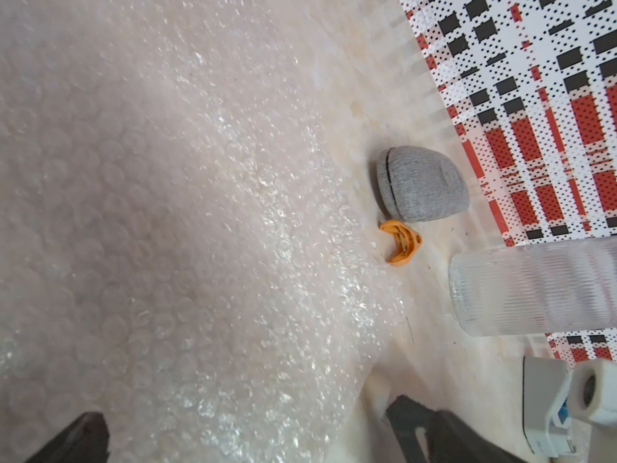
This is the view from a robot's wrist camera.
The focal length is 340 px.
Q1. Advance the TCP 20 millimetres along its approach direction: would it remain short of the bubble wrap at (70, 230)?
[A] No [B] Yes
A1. B

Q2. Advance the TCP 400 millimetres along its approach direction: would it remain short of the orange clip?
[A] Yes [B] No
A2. B

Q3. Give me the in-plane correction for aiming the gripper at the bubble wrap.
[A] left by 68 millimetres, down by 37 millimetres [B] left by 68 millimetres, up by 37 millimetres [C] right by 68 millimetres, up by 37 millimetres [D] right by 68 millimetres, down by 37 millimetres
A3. B

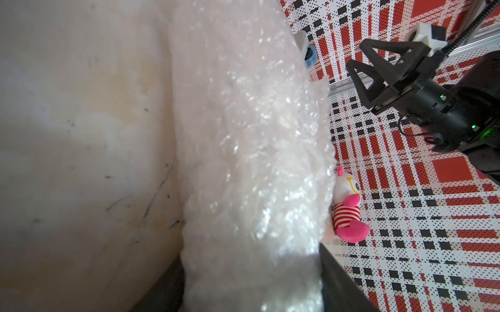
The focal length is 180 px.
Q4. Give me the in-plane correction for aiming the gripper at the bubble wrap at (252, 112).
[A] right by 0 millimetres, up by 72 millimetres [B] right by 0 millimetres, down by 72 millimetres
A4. A

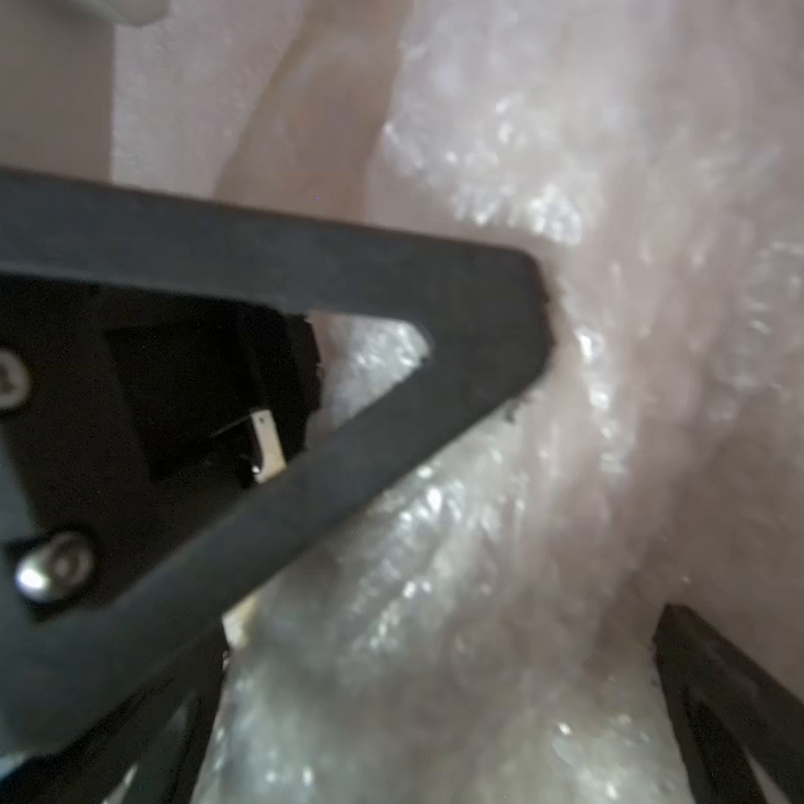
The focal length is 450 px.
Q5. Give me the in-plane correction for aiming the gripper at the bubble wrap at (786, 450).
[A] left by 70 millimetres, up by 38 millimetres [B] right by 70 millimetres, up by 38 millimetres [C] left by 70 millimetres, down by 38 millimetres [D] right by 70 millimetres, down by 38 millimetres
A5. B

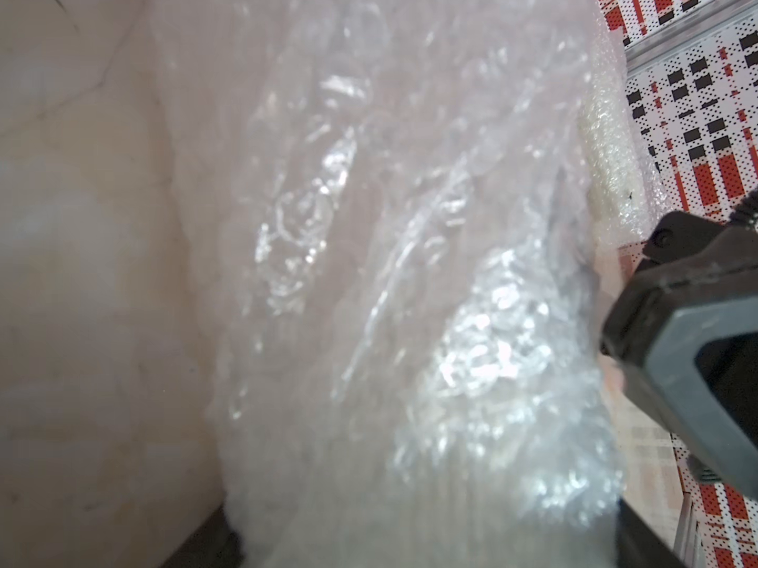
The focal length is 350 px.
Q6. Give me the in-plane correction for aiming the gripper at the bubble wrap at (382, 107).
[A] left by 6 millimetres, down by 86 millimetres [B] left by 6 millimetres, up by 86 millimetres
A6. B

